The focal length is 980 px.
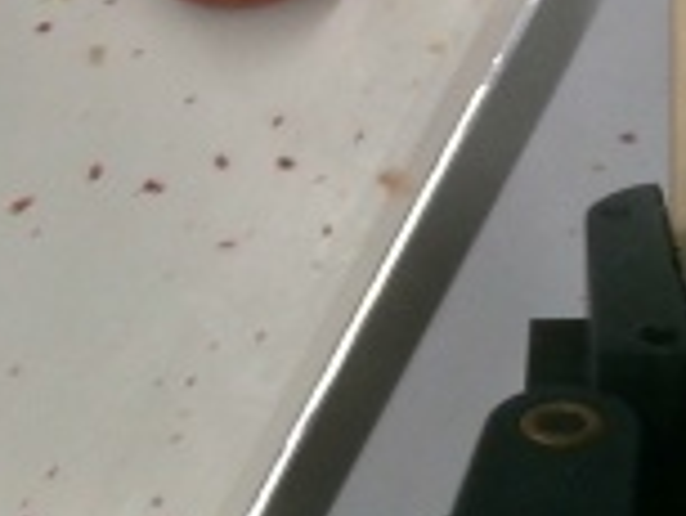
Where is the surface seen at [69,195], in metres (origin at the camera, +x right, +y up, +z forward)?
(-0.038, 0.009, 0.154)

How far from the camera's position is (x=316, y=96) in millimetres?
146

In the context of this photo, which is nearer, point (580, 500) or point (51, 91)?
point (580, 500)

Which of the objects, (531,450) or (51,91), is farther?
(51,91)

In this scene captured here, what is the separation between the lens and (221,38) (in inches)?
5.89

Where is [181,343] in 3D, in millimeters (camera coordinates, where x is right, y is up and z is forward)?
(-22, -12, 149)

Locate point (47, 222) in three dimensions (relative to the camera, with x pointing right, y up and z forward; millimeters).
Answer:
(-41, 5, 155)

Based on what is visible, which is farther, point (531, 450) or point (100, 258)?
point (100, 258)

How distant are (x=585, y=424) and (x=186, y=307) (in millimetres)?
89

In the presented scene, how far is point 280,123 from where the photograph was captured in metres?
0.147

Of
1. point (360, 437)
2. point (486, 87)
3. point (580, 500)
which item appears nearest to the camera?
point (580, 500)

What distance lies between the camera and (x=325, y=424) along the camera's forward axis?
0.146m

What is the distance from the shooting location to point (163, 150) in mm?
151

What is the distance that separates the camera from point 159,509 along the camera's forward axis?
14.9cm

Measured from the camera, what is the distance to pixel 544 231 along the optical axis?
0.139 meters

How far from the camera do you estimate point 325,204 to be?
0.145 meters

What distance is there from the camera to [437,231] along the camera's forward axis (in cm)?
14.3

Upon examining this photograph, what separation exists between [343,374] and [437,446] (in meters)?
0.017

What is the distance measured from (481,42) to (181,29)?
45mm

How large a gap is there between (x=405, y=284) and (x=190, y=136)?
38 millimetres

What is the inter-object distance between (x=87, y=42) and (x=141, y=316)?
0.136 ft

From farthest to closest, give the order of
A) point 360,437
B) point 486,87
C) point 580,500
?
point 360,437 > point 486,87 > point 580,500

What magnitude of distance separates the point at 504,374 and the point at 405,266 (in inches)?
0.83
